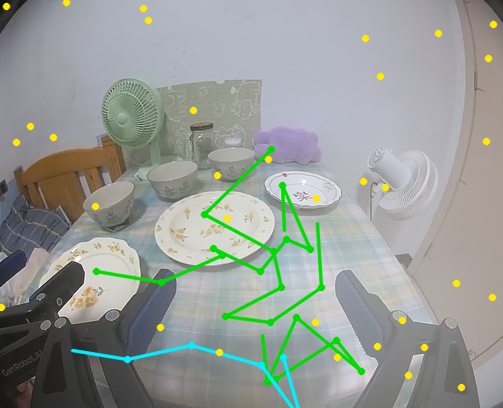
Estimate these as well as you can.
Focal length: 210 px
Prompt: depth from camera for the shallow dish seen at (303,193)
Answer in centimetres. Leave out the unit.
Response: 47.8

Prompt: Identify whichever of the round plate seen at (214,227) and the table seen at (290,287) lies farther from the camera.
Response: round plate

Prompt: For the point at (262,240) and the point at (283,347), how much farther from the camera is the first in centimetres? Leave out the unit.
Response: 11.2

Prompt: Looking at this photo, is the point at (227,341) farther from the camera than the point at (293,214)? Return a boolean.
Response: false

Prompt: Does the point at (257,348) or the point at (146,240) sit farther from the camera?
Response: point at (146,240)

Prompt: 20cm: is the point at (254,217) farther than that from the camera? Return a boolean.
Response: true

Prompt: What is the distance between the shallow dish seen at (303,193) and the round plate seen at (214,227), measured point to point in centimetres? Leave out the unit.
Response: 22.4

